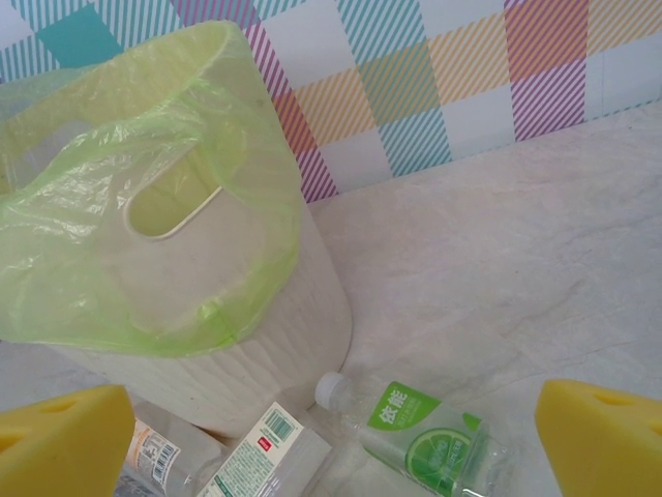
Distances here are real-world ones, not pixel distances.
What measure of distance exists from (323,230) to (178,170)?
377 millimetres

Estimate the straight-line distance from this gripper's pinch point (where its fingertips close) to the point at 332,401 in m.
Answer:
0.265

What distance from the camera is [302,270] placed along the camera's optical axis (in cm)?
32.5

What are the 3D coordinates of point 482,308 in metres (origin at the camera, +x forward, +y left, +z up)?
(0.398, -0.153, -0.057)

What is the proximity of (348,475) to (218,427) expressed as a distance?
0.410 ft

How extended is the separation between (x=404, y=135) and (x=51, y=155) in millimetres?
418

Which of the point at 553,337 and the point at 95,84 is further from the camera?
the point at 95,84

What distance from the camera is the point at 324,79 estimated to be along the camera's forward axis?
1.687 ft

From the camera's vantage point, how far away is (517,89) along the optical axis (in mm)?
514

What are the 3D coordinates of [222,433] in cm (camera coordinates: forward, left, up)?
(38.6, 9.9, -17.5)

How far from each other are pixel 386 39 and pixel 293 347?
37.3cm

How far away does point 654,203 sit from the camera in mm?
405

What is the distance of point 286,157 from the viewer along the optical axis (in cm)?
26.8

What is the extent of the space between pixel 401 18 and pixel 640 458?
0.500 meters

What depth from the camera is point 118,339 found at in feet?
0.783

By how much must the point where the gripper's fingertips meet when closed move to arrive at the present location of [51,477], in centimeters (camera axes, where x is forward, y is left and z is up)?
(-2.5, 4.8, -0.3)

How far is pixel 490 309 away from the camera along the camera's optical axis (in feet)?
1.290

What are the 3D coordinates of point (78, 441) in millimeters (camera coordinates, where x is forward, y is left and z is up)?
(75, 46, -36)

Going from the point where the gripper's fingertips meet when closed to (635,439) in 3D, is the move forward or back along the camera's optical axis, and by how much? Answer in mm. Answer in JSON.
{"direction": "back", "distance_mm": 28}

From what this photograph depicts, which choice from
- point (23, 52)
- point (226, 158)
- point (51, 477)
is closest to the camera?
point (51, 477)

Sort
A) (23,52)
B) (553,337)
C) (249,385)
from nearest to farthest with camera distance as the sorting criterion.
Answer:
(249,385) < (553,337) < (23,52)

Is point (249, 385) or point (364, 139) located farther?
point (364, 139)

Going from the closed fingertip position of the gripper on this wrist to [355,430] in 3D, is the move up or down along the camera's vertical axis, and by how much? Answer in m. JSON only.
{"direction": "down", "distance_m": 0.102}

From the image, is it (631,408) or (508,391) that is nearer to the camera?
(631,408)

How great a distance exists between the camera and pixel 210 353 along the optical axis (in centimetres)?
27.4

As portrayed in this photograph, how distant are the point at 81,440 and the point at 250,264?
0.192m

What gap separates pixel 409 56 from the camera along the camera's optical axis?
492mm
